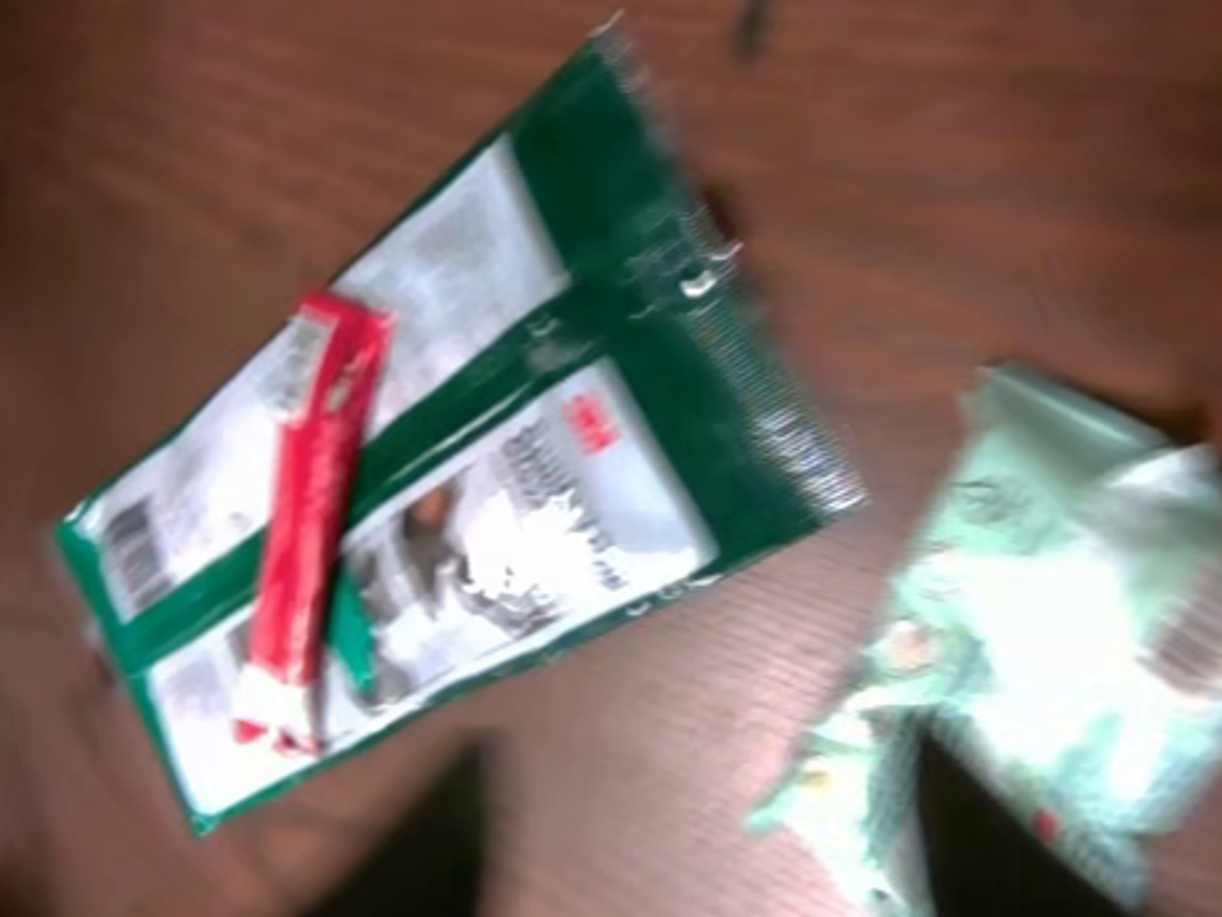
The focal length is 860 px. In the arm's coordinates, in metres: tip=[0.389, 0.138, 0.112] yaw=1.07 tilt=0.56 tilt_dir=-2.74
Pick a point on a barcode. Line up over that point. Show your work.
Barcode: at (133, 541)
Going straight down, the gripper lands at: (905, 583)
Gap right in the picture ~ -0.291 m
Gap up in the picture ~ -0.014 m, ignoring height (the point only appears above the landing spot because of the viewpoint)
Picture right, in the arm's axes = (cos(yaw), sin(yaw)) = (cos(1.07), sin(1.07)) = (0.480, 0.877)
Picture up, in the arm's axes = (-sin(yaw), cos(yaw)) = (-0.877, 0.480)
Move = gap right * picture right + gap up * picture up = -0.291 * (0.480, 0.877) + (-0.014) * (-0.877, 0.480) = (-0.127, -0.262) m
Goal = tip + move = (0.389, 0.138) + (-0.127, -0.262) = (0.262, -0.124) m
Length of the move = sqrt((-0.127)**2 + (-0.262)**2) = 0.291 m
Lined up already (within 0.02 m)? 0.291 >= 0.02, so no
